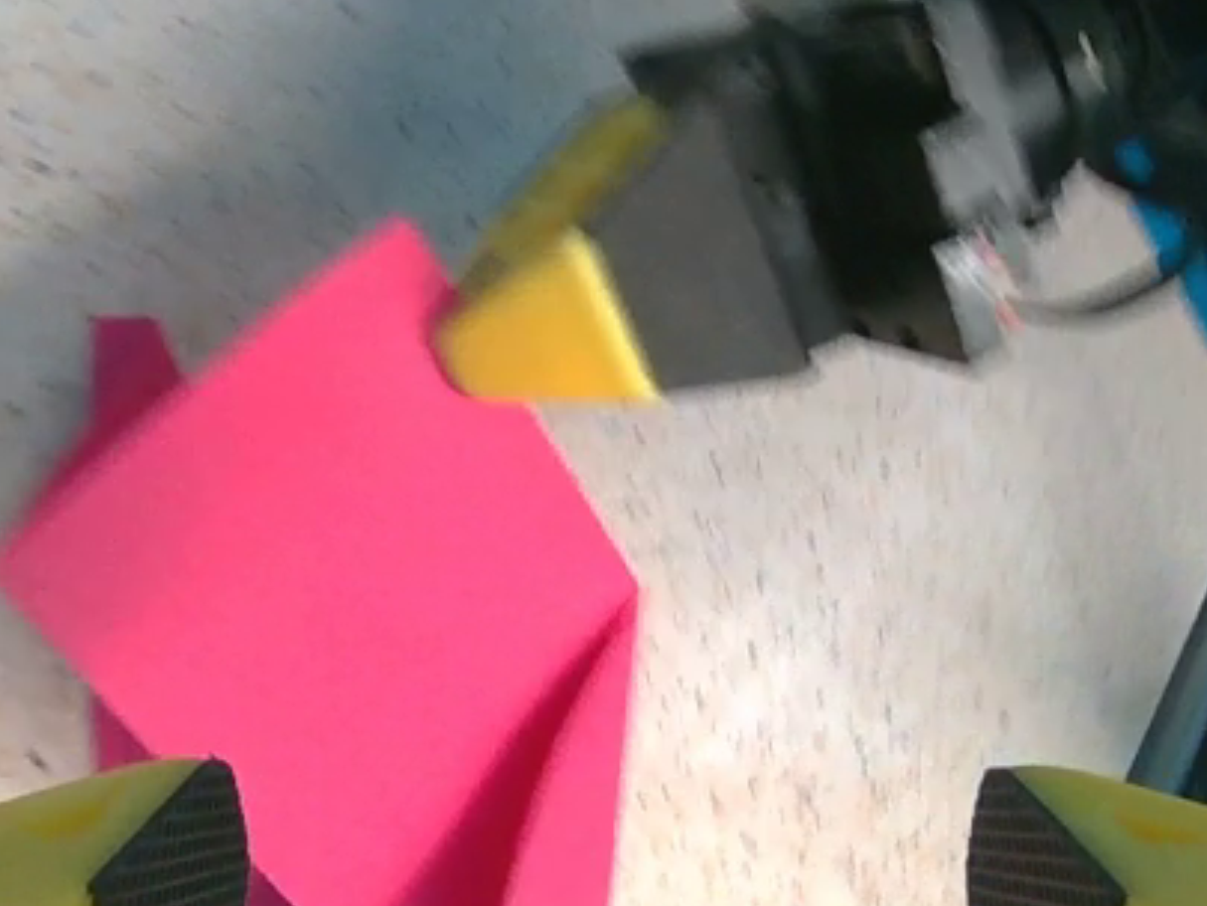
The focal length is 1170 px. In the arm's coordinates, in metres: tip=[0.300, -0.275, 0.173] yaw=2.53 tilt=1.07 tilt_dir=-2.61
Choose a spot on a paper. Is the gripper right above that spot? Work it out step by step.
Paper: at (308, 576)
Going straight down, the gripper lands at: (70, 885)
Error right in the picture ≈ 0.016 m
Error up in the picture ≈ 0.048 m
Picture right, in the arm's axes = (cos(yaw), sin(yaw)) = (cos(2.53), sin(2.53)) = (-0.819, 0.574)
Picture up, in the arm's axes = (-sin(yaw), cos(yaw)) = (-0.574, -0.819)
Move = error right × picture right + error up × picture up = 0.016 × (-0.819, 0.574) + 0.048 × (-0.574, -0.819) = (-0.041, -0.030) m
Goal = tip + move = (0.300, -0.275) + (-0.041, -0.030) = (0.259, -0.305) m
Length of the move = √((-0.041)² + (-0.030)²) = 0.051 m
Lined up (within 0.02 m)? 0.051 ≥ 0.02, so no
